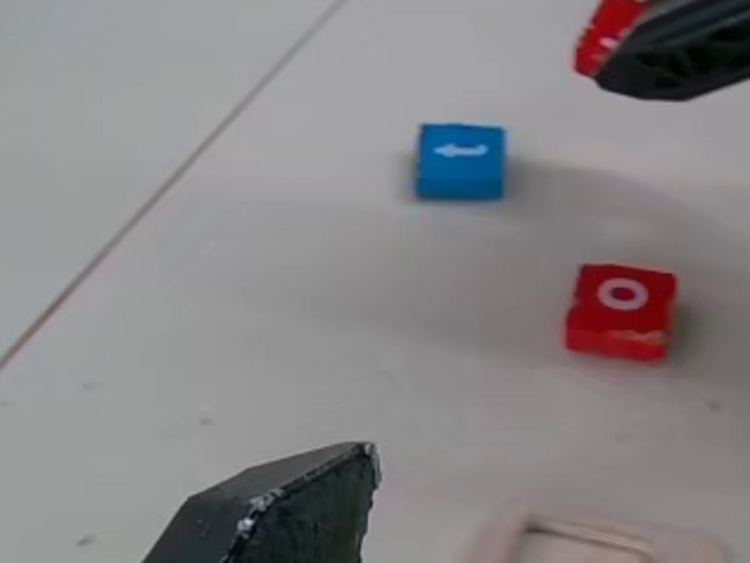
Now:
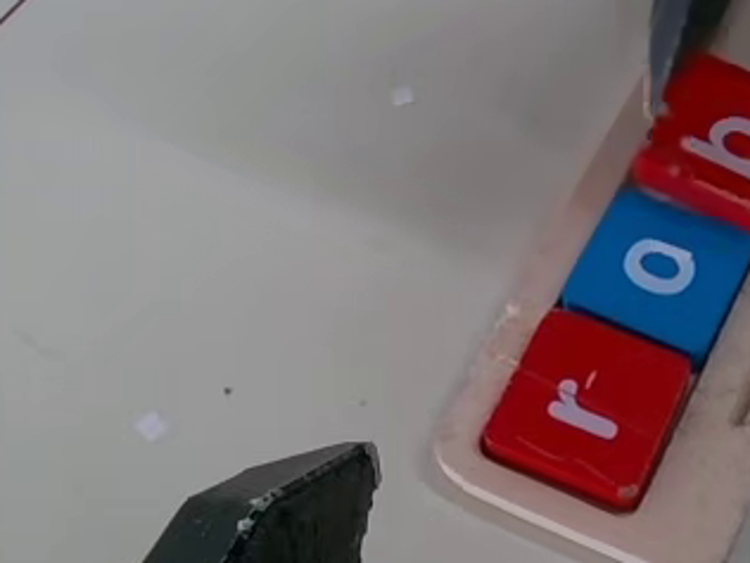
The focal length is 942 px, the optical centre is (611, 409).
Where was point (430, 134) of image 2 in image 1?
out of view
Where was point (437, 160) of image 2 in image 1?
out of view
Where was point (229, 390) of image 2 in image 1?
out of view
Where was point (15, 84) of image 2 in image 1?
out of view
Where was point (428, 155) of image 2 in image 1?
out of view
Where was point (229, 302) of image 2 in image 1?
out of view
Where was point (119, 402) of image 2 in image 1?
out of view
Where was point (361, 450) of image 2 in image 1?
on the gripper
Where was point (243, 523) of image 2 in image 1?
on the gripper
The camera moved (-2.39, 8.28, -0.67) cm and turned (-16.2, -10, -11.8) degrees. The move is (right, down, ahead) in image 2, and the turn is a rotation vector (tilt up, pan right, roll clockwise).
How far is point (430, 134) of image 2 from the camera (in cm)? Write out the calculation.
Match in image 1: out of view, so can't triangulate
Depth: about 21.9 cm
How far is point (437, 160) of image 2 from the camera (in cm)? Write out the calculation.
Match in image 1: out of view, so can't triangulate
Depth: about 21.6 cm
